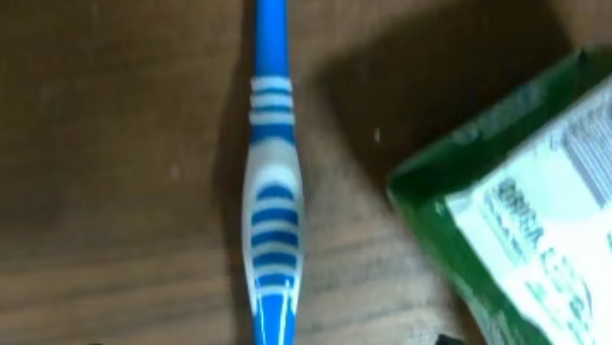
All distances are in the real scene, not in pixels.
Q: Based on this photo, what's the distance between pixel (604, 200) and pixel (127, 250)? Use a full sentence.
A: Pixel (127, 250) lies at a distance from pixel (604, 200) of about 0.096 m.
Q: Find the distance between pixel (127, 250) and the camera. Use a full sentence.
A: The estimated depth of pixel (127, 250) from the camera is 0.123 m.
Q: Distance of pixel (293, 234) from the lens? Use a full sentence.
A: In this image, the depth of pixel (293, 234) is roughly 0.115 m.
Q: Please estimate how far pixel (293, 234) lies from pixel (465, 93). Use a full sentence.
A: Between pixel (293, 234) and pixel (465, 93), the distance is 0.052 m.
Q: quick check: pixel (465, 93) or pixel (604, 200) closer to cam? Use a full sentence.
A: Comparing how far pixel (465, 93) and pixel (604, 200) are from the camera, the nearer is pixel (604, 200).
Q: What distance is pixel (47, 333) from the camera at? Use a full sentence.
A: From the viewpoint of this photo, pixel (47, 333) is 0.123 m away.
